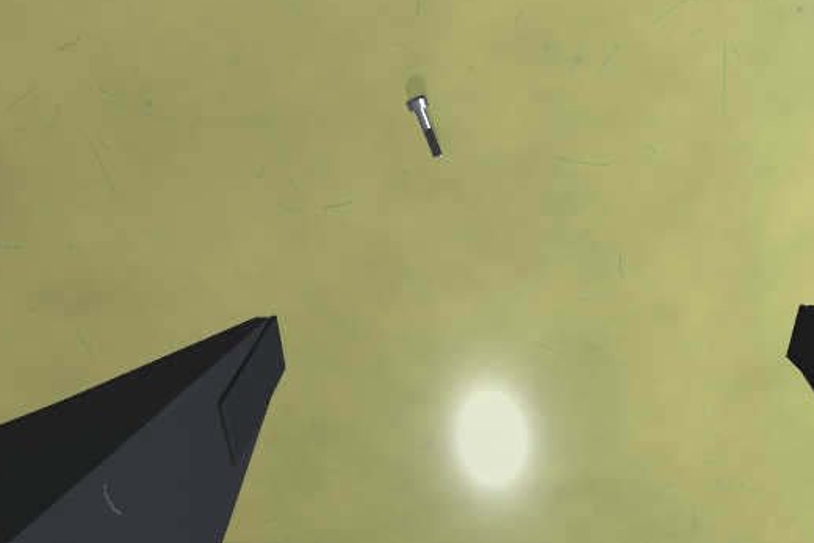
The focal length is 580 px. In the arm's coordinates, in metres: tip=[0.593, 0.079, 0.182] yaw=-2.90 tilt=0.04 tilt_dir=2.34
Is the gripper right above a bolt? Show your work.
Bolt: at (425, 122)
Where the gripper would land: (491, 163)
Offset right in the picture ~ -0.025 m
Offset up in the picture ~ 0.017 m
Picture right, in the arm's axes = (cos(yaw), sin(yaw)) = (cos(-2.90), sin(-2.90)) = (-0.971, -0.239)
Picture up, in the arm's axes = (-sin(yaw), cos(yaw)) = (0.239, -0.971)
Move = offset right * picture right + offset up * picture up = -0.025 * (-0.971, -0.239) + 0.017 * (0.239, -0.971) = (0.028, -0.011) m
Goal = tip + move = (0.593, 0.079) + (0.028, -0.011) = (0.621, 0.068) m
Length of the move = sqrt(0.028**2 + (-0.011)**2) = 0.030 m
Lined up (within 0.02 m)? 0.030 >= 0.02, so no
